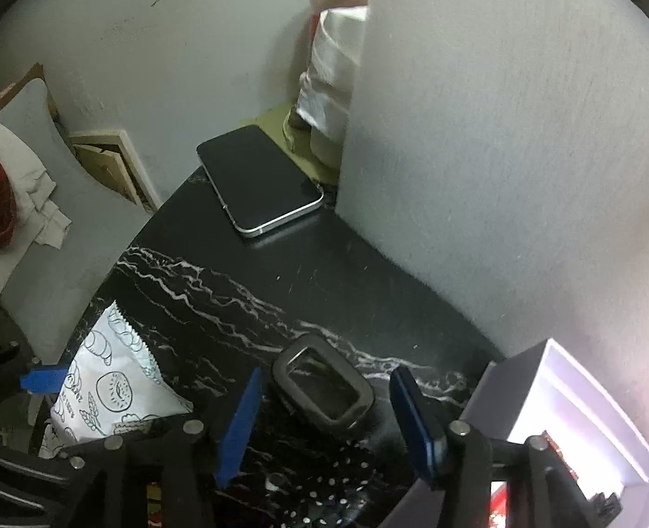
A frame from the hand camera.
pixel of the grey wall panel = (512,160)
distance from camera to the point at (414,483) = 11.9 cm.
lens-to-phone distance = 22.6 cm.
the point at (480,327) depth from viewpoint = 17.0 cm.
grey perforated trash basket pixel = No grey perforated trash basket in this image.
